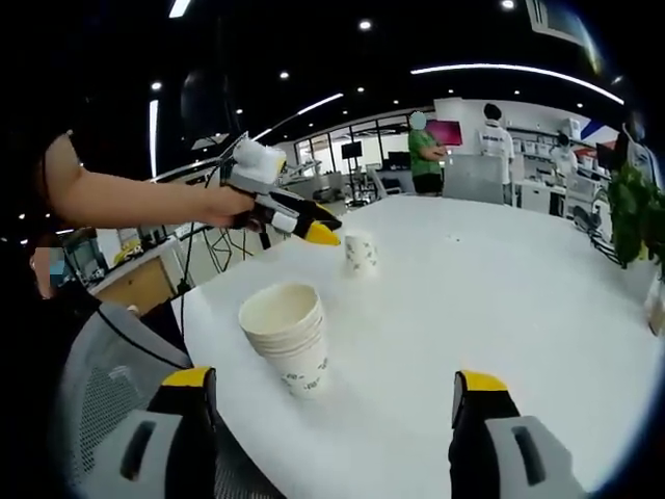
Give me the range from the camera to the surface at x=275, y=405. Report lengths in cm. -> About 19.9 centimetres.
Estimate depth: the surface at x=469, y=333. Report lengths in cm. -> About 24.1 centimetres.
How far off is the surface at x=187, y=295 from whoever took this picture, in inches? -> About 19.2 inches.
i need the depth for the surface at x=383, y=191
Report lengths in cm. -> About 228.8 centimetres.
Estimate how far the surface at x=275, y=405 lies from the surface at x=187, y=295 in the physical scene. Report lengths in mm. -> About 441 millimetres.
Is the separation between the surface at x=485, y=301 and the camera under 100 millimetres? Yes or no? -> No.
